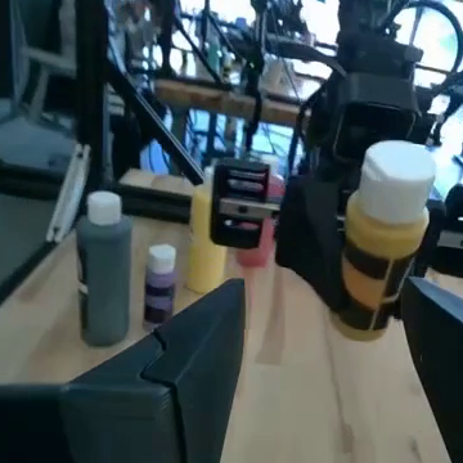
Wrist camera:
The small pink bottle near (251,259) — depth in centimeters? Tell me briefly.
Estimated at 62.2 centimetres.

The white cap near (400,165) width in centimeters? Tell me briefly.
Around 2.5 centimetres, I'd say.

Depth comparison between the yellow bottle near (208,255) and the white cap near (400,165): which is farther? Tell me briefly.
The yellow bottle, I'd say.

